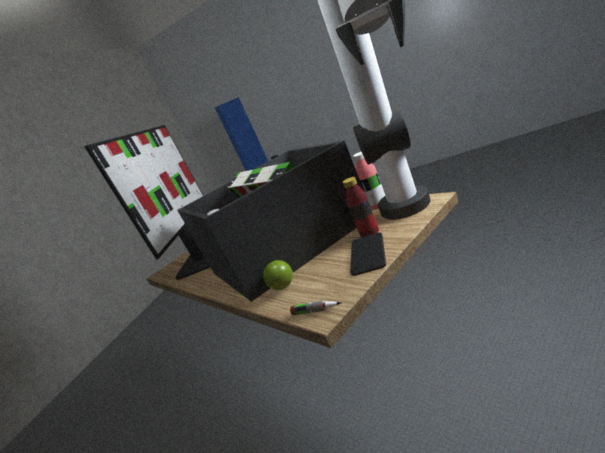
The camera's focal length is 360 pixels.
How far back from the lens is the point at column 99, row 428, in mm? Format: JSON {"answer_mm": 2166}
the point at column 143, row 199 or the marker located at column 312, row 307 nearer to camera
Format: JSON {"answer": "marker located at column 312, row 307"}
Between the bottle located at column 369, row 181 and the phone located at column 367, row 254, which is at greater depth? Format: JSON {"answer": "bottle"}
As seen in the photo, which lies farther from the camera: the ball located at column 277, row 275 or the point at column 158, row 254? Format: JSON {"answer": "point at column 158, row 254"}
